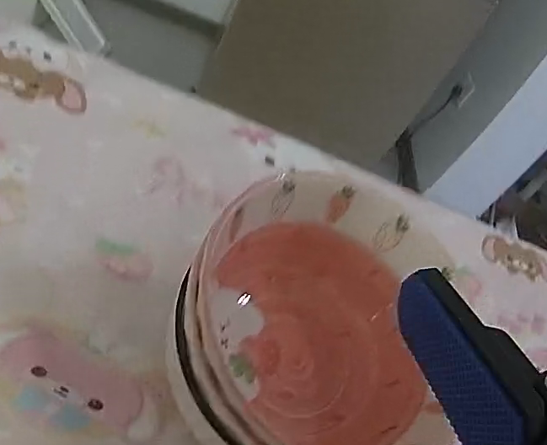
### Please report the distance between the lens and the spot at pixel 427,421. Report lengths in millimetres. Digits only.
190

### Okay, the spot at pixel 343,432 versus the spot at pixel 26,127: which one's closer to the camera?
spot at pixel 343,432

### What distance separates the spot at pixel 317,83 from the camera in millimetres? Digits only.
1189

